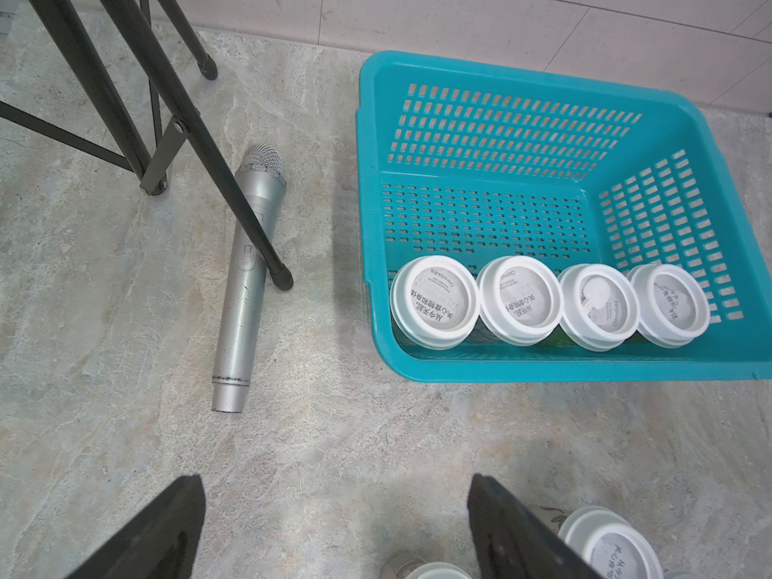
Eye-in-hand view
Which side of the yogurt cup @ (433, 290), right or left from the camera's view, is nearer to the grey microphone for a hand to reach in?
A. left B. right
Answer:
A.
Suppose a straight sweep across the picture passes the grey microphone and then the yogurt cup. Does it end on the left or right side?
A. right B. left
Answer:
A.
